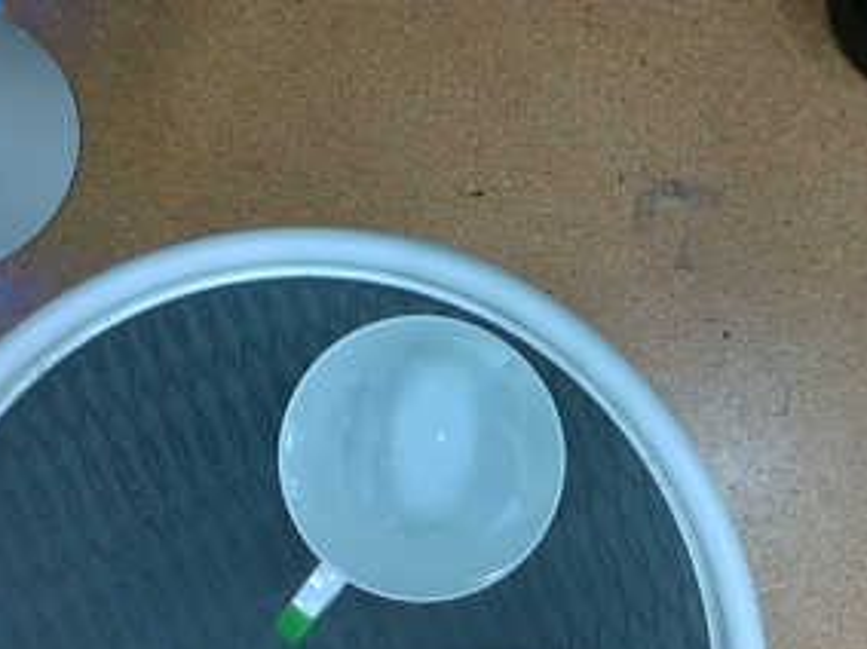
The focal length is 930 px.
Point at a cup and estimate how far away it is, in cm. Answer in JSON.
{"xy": [424, 445], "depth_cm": 30.7}
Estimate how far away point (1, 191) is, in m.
0.466
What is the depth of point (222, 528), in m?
0.319
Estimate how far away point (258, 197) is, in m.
0.501
